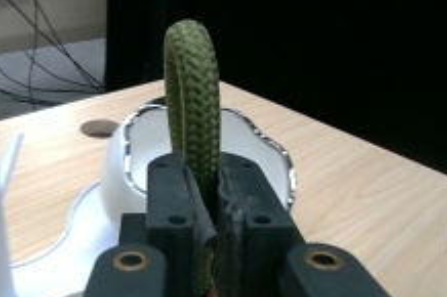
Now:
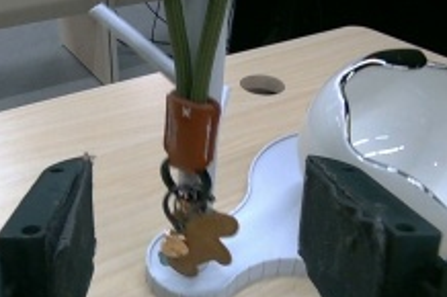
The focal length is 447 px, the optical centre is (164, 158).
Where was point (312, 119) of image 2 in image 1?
[108, 160]
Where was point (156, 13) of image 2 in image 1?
[33, 59]
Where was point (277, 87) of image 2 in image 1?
[116, 130]
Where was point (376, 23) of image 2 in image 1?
[231, 69]
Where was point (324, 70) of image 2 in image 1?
hidden
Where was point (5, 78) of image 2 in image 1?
out of view
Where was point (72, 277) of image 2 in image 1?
on the gripper
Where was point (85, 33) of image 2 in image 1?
out of view
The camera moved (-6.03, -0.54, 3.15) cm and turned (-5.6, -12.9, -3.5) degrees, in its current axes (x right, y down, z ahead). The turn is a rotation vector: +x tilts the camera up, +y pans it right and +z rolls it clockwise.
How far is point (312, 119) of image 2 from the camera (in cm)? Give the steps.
In image 1: (108, 160)
Lens distortion: small
Without the rotation = (108, 160) rotated by (5.6, 12.9, 3.5) degrees = (210, 116)
Parallax in x = 210 − 312 = -102 px
Pixels from centre = 210 − 164 = 46 px
Depth = (focal length × move right − pixels from centre × move ahead) ÷ parallax = (447 × (-6.03) − 46 × 3.15) ÷ (-102) = (-2695.41 − 144.9) ÷ (-102) = -2840.31 ÷ (-102) = 27.8 cm
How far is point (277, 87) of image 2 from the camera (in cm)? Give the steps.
In image 1: (116, 130)
Lens distortion: small
Without the rotation = (116, 130) rotated by (5.6, 12.9, 3.5) degrees = (220, 86)
Parallax in x = 220 − 277 = -57 px
Pixels from centre = 220 − 164 = 56 px
Depth = (focal length × move right − pixels from centre × move ahead) ÷ parallax = (447 × (-6.03) − 56 × 3.15) ÷ (-57) = (-2695.41 − 176.4) ÷ (-57) = -2871.81 ÷ (-57) = 50.4 cm
